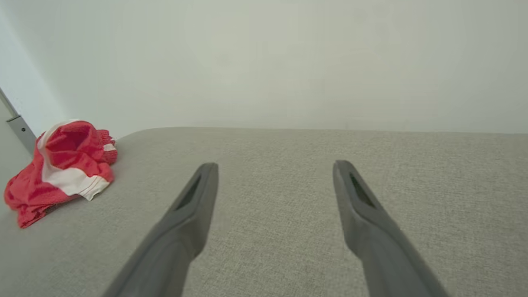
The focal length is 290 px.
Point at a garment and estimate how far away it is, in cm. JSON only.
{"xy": [59, 170], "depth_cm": 40.0}
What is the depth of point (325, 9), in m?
0.465
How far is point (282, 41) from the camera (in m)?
0.524
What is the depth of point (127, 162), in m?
0.443
